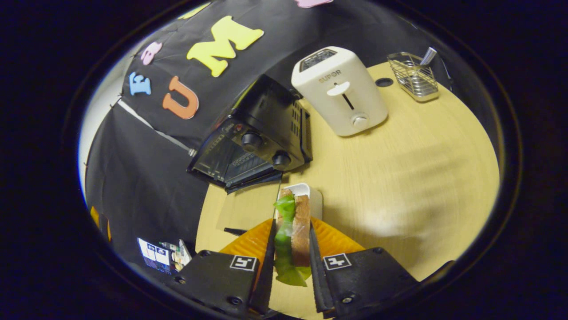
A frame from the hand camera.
the point at (256, 237) distance from viewpoint (cm): 10.0
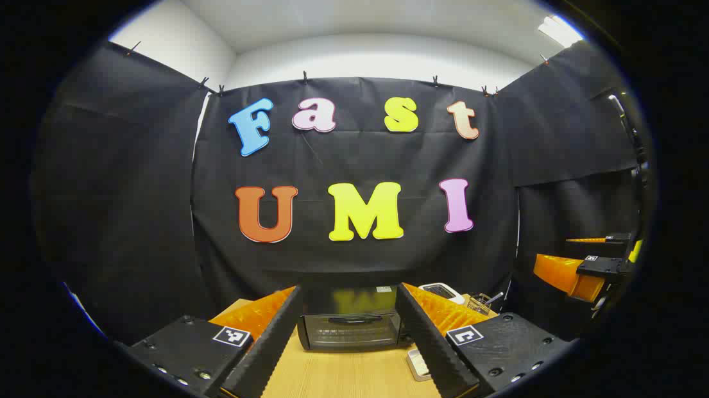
the point at (498, 233) distance from viewpoint (cm): 94.8
